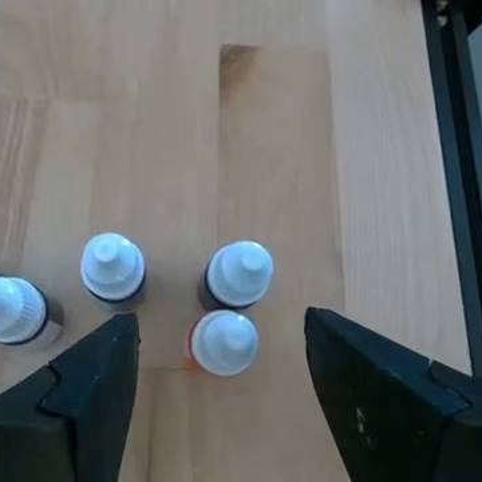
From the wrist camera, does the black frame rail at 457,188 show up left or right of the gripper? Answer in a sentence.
Relative to my fingers, the black frame rail at 457,188 is on my right.

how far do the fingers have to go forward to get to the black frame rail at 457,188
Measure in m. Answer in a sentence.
Along where the gripper points, the separation between its tips and the black frame rail at 457,188 is 0.072 m.

